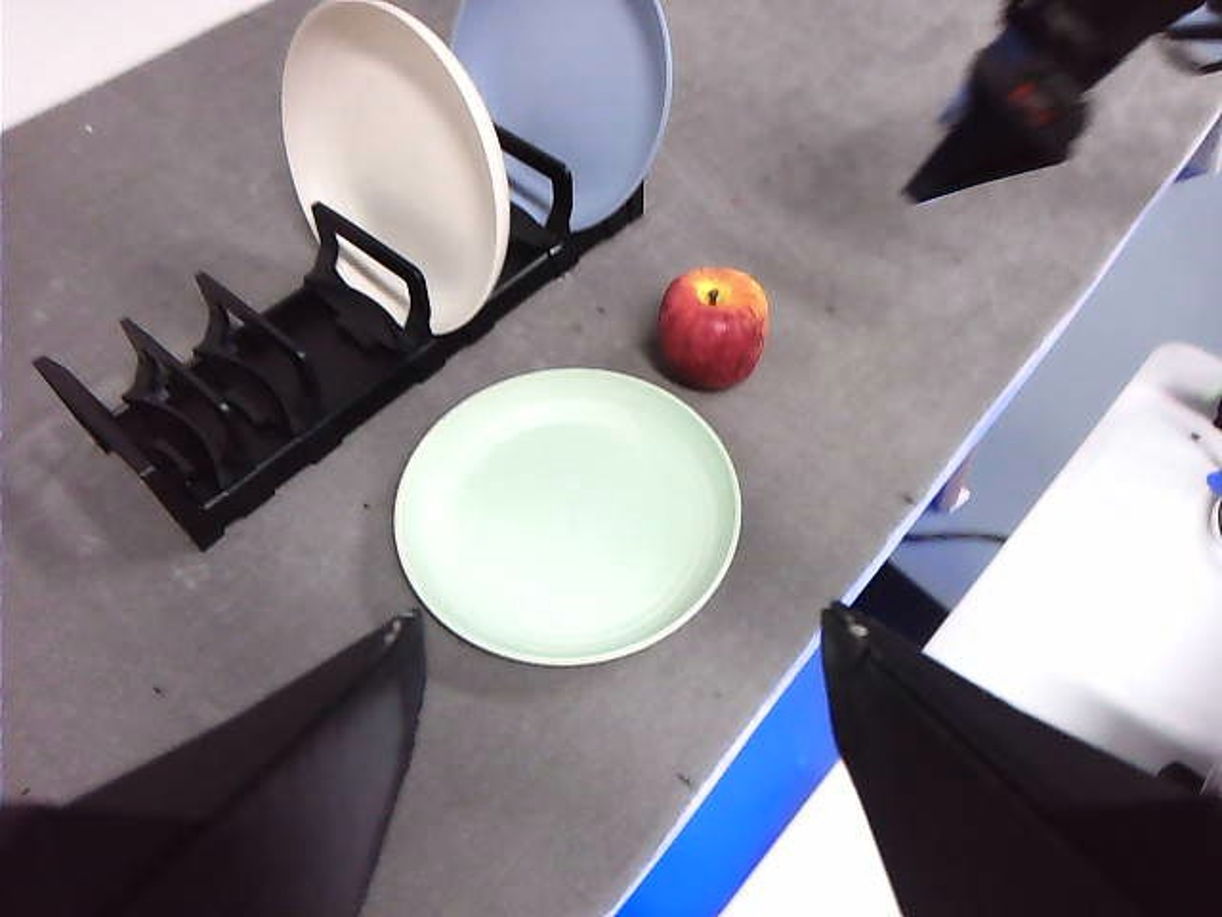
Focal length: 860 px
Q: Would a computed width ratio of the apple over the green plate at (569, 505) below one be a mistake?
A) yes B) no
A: B)
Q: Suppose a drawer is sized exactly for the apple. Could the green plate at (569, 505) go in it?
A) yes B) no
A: B)
